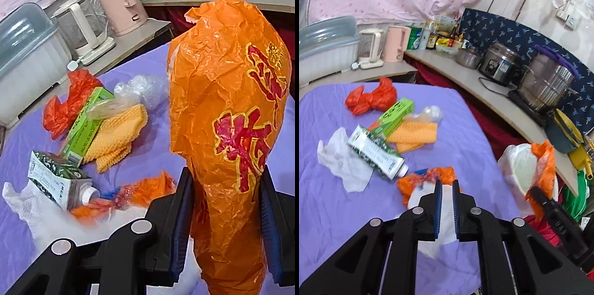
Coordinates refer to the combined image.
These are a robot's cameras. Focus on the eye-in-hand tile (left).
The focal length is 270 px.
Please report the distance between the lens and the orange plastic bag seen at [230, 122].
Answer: 0.094 m.
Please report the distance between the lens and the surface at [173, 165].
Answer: 0.334 m.
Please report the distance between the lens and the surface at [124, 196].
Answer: 0.318 m.
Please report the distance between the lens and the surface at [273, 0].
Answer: 0.441 m.
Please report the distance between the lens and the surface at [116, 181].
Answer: 0.367 m.
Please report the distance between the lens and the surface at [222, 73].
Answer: 0.099 m.
